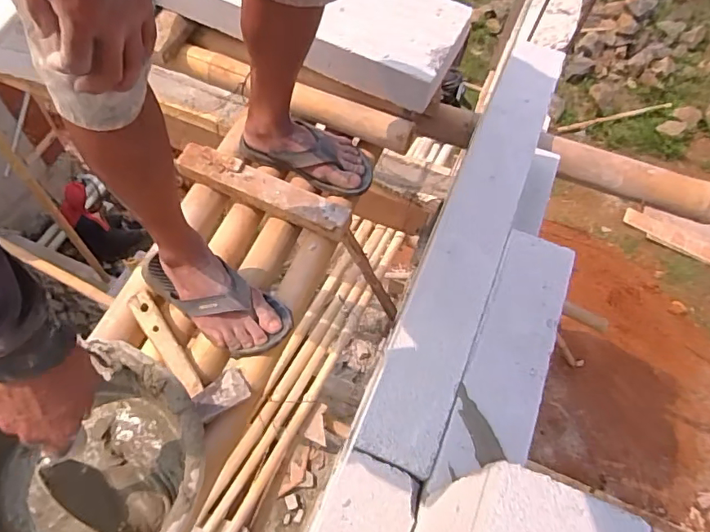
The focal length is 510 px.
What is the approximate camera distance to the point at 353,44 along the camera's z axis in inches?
32.87

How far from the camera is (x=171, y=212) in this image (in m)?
0.66

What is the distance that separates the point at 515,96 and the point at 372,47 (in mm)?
274

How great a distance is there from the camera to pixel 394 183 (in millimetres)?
1715

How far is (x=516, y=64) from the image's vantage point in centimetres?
71.8

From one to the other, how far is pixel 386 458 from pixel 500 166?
367mm

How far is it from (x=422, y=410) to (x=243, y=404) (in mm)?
338

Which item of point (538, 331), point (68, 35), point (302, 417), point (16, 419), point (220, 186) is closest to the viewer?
point (68, 35)

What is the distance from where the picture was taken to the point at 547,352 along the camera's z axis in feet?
1.67

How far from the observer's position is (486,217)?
58.4 centimetres

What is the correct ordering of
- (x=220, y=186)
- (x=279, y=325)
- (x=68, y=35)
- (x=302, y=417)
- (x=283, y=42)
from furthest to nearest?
(x=302, y=417) → (x=220, y=186) → (x=279, y=325) → (x=283, y=42) → (x=68, y=35)

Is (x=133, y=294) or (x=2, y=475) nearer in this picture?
(x=2, y=475)

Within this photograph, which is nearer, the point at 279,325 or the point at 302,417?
the point at 279,325

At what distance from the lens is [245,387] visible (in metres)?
0.71

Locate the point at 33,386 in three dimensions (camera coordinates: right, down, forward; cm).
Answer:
(-26.6, 10.0, 40.2)

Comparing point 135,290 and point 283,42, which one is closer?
point 283,42

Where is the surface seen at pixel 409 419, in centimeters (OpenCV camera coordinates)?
(4.9, 14.0, 46.3)

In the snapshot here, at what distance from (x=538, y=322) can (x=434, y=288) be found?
0.348 ft

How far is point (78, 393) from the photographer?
430 millimetres

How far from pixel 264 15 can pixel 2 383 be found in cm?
51.9

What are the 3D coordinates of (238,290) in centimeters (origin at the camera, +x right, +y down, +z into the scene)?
(-17.4, 3.6, 74.6)

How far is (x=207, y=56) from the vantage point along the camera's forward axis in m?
0.92

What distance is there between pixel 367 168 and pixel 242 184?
8.74 inches
